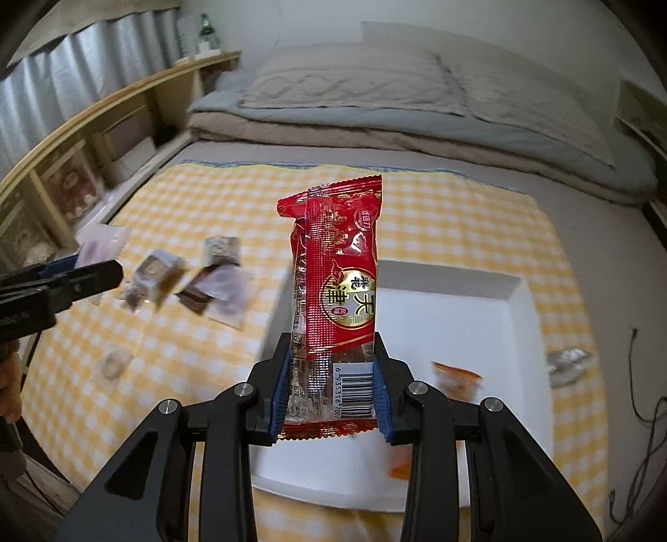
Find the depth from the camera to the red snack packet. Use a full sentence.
The range from the camera to the red snack packet is 10.9 centimeters.
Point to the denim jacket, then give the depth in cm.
I don't see a denim jacket.
